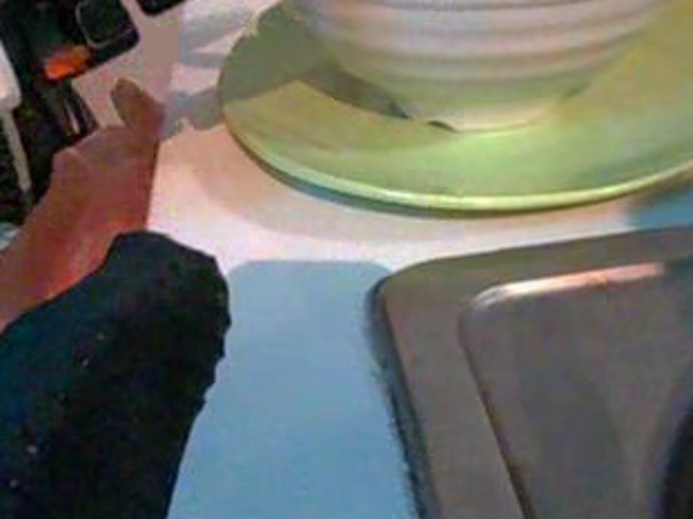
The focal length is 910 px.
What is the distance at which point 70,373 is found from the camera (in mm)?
74

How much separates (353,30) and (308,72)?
8.7 cm

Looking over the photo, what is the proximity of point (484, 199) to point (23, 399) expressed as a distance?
20.8 centimetres

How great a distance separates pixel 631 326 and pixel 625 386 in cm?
2.3

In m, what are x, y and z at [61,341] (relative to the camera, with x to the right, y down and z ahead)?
(-0.023, 0.007, 0.077)

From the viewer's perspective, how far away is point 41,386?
2.84 inches

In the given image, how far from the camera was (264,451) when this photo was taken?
208 mm

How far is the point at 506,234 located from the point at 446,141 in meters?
0.059

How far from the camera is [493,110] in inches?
11.80

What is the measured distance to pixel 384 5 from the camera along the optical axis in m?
0.259

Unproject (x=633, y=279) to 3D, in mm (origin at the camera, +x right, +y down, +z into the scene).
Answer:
(79, 6, 240)

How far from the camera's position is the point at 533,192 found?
0.270 meters

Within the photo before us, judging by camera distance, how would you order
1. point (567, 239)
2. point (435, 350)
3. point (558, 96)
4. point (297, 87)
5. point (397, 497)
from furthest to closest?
1. point (297, 87)
2. point (558, 96)
3. point (567, 239)
4. point (435, 350)
5. point (397, 497)

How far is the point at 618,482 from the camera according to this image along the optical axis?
0.609 ft

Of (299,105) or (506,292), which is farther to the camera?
(299,105)

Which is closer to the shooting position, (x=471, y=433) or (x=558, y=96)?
(x=471, y=433)

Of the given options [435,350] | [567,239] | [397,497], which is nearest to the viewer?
[397,497]

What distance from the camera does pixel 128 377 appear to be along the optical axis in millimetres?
81

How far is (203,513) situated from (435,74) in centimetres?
15.5

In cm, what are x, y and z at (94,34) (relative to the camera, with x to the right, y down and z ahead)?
(-6.2, -5.6, 22.8)

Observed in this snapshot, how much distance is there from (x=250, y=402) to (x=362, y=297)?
0.046 meters

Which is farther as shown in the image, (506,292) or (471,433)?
(506,292)

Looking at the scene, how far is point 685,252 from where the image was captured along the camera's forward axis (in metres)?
0.248
